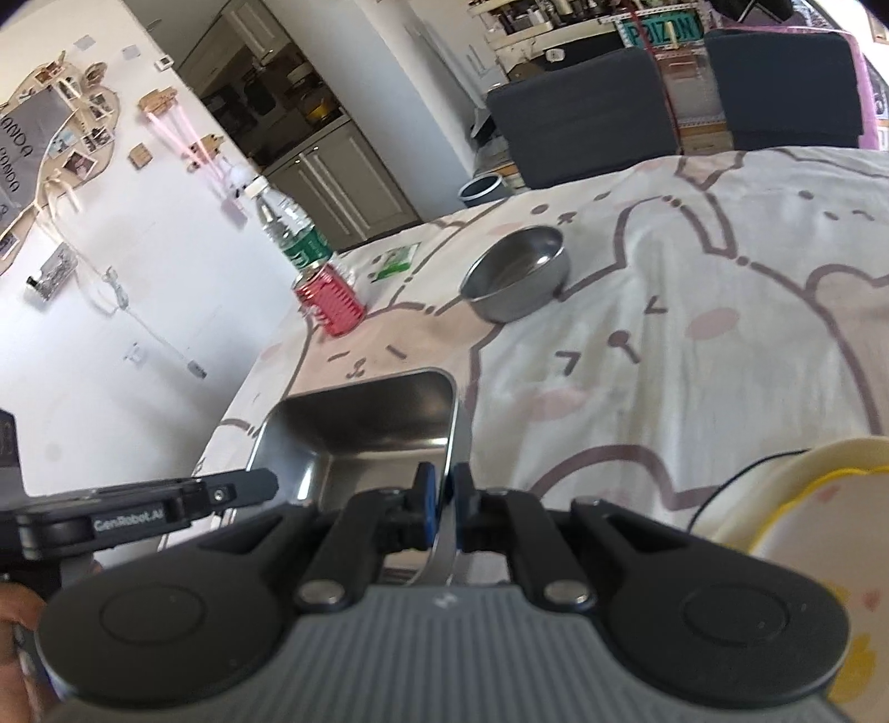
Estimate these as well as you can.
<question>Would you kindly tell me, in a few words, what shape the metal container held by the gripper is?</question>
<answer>Rectangular with rounded corners</answer>
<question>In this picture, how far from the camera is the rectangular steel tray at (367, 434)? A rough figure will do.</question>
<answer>224 mm</answer>
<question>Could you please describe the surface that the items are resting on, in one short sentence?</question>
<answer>The items are on a table covered with a light cloth printed with cartoon animals.</answer>
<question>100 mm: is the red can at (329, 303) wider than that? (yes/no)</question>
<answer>no</answer>
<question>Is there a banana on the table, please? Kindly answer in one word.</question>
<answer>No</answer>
